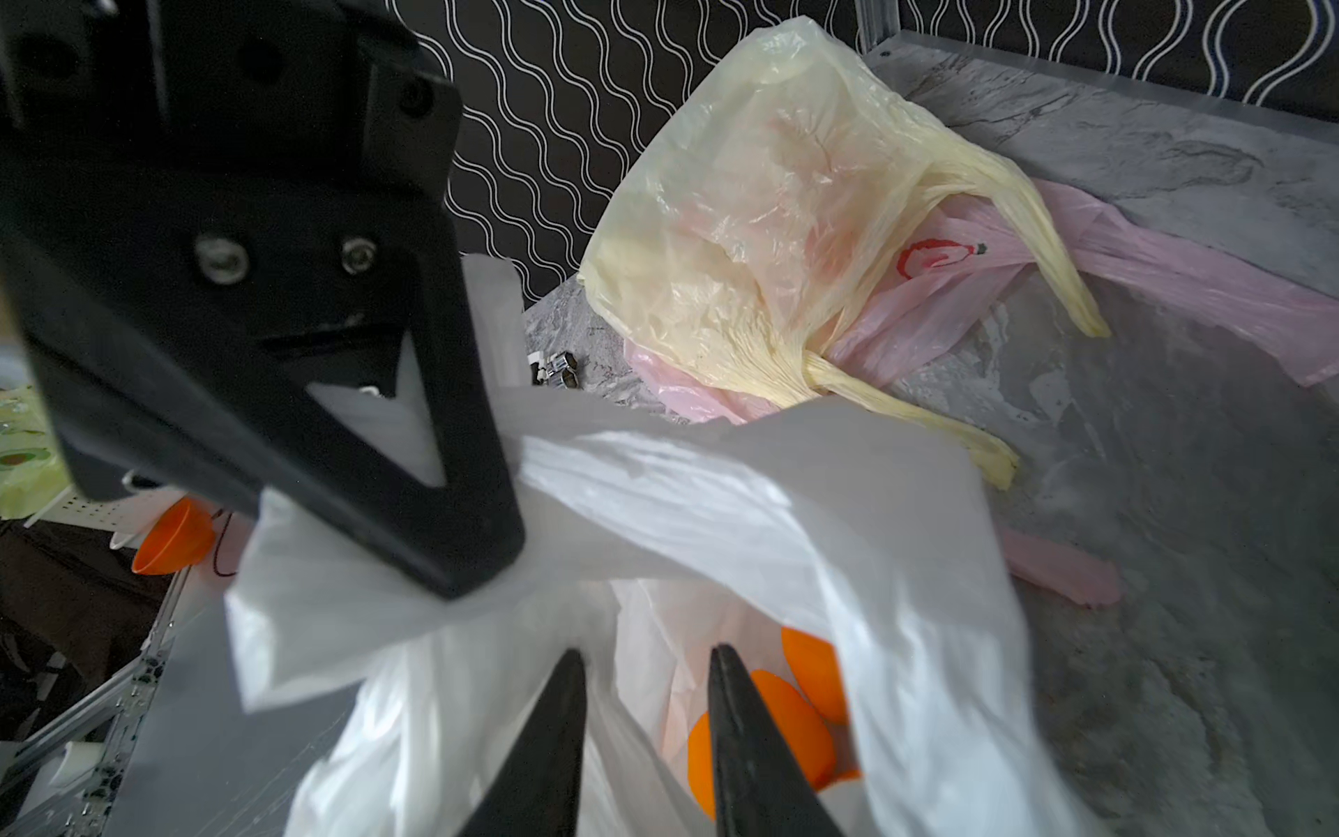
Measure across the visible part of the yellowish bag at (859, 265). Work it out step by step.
Real size ≈ 24.2 cm
Opposite edges: (771, 399), (949, 130)
Apparent size = √((949 - 771)² + (399 - 130)²) = 323 px
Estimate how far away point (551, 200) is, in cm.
64.9
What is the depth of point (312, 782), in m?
0.077
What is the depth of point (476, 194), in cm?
61.2
